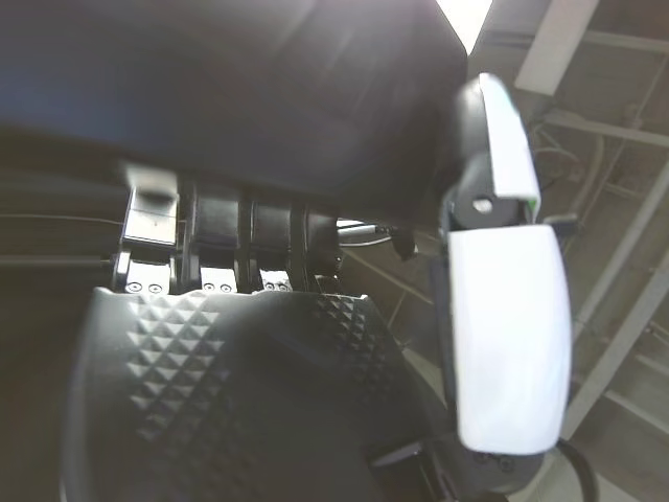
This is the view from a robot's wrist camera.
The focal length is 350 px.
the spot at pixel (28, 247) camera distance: 43.7 centimeters.
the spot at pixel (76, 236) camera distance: 47.9 centimeters.
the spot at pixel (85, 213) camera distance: 48.9 centimeters.
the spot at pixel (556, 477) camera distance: 222.4 centimeters.
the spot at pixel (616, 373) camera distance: 203.4 centimeters.
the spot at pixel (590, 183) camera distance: 208.1 centimeters.
